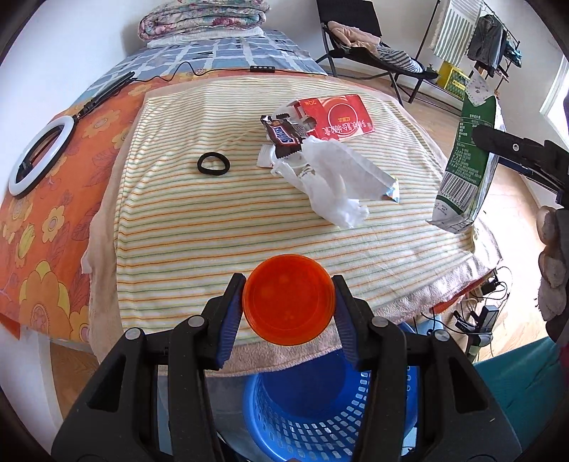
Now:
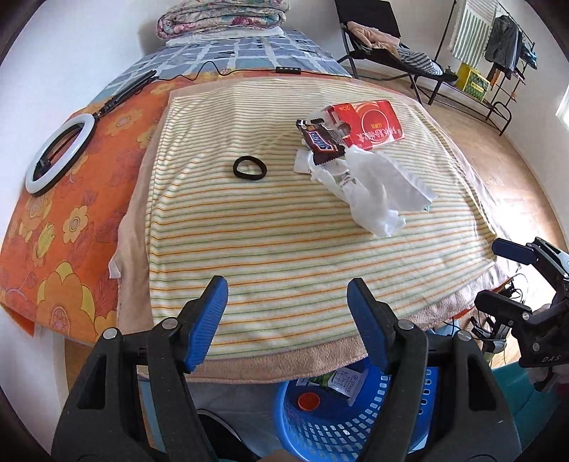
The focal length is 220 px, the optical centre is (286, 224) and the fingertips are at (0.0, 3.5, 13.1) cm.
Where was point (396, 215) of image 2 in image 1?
[357, 205]
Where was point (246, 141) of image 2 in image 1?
[213, 139]
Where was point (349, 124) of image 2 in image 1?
[314, 118]
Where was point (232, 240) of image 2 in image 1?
[194, 233]
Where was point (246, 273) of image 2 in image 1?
[206, 265]
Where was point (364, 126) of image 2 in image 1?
[331, 120]
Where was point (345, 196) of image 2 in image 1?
[304, 188]
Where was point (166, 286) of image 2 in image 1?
[132, 280]
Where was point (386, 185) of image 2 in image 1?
[342, 174]
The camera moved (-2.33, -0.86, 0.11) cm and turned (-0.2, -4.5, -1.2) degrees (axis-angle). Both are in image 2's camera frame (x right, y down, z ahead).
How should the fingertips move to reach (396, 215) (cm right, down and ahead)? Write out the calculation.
Same point in image 1: (357, 205)
Lens distortion: too large to triangulate
Depth by eye: about 19.7 cm
Right of the camera: about 10.9 cm
Down from the camera: about -0.9 cm
Offset = (right, down, depth) - fingertips = (10.9, -0.9, 19.7) - (0.0, 3.5, 13.1) = (10.9, -4.4, 6.6) cm
Would the fingertips close on that exact spot? no
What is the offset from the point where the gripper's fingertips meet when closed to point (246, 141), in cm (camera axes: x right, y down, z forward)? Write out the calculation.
Same point in image 1: (213, 139)
Lens distortion: too large to triangulate
Depth by eye: about 28.8 cm
Right of the camera: about -5.4 cm
Down from the camera: about -11.5 cm
Offset = (right, down, depth) - fingertips = (-5.4, -11.5, 28.8) - (0.0, 3.5, 13.1) = (-5.4, -15.0, 15.7) cm
Would the fingertips close on that exact spot? no
